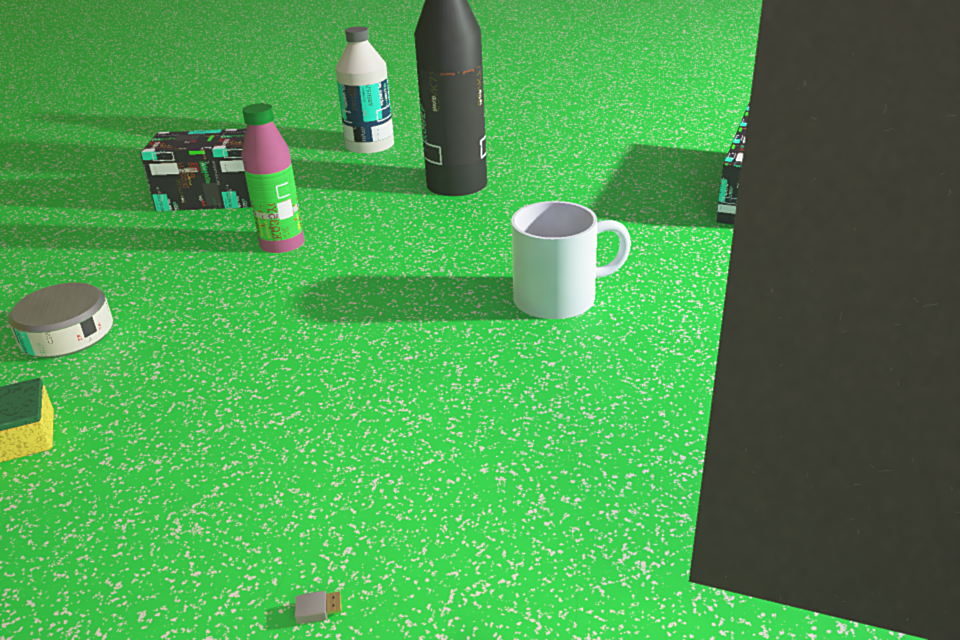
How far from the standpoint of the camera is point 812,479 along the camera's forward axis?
1.243ft

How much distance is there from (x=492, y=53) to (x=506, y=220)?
2.201 feet

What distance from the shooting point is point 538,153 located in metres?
1.159

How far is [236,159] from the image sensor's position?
1.020m

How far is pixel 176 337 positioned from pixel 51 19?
1.460m

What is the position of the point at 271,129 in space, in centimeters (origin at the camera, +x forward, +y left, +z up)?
(89.4, 21.3, 19.5)

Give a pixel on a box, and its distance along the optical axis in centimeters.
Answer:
(196, 170), 102.7 centimeters

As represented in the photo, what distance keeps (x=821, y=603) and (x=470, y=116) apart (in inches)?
28.39

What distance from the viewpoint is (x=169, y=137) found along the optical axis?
1052 millimetres

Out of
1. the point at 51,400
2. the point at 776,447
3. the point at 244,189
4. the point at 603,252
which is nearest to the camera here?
the point at 776,447

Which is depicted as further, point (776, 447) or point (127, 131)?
point (127, 131)

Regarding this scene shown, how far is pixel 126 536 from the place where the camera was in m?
0.607

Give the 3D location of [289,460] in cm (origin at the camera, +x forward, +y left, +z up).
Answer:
(66.6, 14.5, -10.7)

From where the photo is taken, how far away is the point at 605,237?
0.950 meters

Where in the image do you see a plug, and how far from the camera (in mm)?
(316, 606), 539 mm

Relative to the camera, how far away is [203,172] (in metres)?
1.029

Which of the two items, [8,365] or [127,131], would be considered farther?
[127,131]

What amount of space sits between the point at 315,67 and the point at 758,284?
4.364ft

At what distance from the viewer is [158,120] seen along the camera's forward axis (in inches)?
52.53
